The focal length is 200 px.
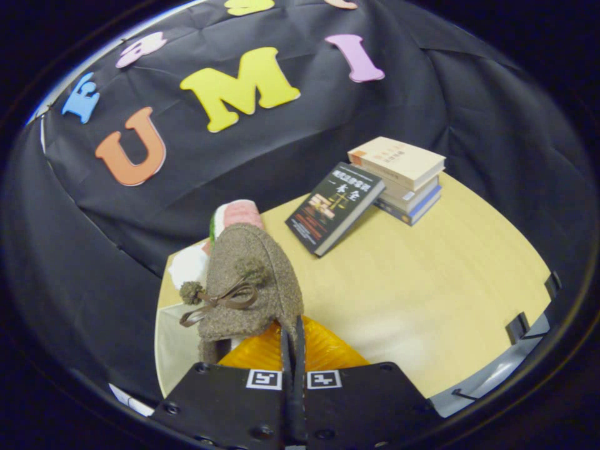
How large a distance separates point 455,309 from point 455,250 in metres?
0.168

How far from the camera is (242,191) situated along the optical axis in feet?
2.498

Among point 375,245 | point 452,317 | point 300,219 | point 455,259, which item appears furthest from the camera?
point 300,219

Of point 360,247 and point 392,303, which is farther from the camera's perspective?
point 360,247

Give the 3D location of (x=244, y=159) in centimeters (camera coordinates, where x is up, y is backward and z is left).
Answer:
(27.5, -68.5, 20.3)

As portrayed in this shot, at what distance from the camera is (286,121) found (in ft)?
2.061

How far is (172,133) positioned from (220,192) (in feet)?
1.124

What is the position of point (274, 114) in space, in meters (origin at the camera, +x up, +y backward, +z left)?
(0.445, -0.603, 0.089)

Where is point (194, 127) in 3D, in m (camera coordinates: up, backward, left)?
(0.400, -0.563, 0.377)

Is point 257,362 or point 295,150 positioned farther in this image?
point 295,150

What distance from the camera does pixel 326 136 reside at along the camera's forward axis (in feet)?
2.267

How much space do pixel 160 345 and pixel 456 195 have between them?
90.2cm

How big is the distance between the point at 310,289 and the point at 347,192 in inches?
11.62

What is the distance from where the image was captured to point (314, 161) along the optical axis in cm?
74.7

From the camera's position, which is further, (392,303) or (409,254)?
(409,254)

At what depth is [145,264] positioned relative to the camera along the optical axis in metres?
0.844

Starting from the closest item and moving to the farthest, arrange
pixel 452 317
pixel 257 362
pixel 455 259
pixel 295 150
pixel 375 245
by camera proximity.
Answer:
pixel 257 362 → pixel 452 317 → pixel 455 259 → pixel 375 245 → pixel 295 150

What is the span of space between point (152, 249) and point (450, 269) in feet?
3.870

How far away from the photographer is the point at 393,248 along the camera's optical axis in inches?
17.83

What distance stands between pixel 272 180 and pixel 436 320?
73.6cm

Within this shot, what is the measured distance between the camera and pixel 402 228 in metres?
0.489

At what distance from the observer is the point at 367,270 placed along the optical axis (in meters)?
0.433

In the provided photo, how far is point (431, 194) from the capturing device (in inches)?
18.17
